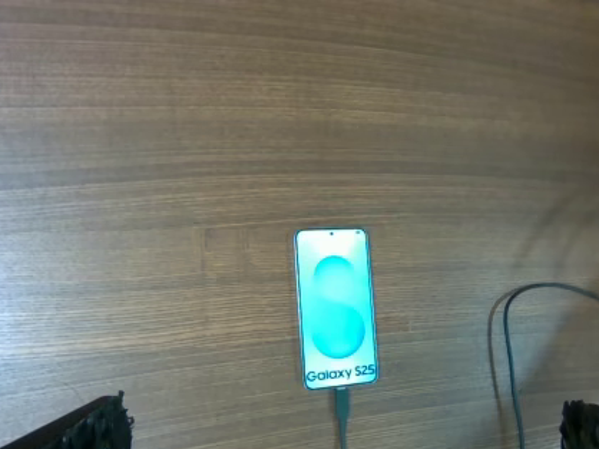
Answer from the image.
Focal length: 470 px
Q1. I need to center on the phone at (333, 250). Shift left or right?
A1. left

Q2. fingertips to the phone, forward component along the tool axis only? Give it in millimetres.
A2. 325

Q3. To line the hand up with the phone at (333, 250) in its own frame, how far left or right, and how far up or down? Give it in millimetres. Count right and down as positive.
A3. [-20, 112]

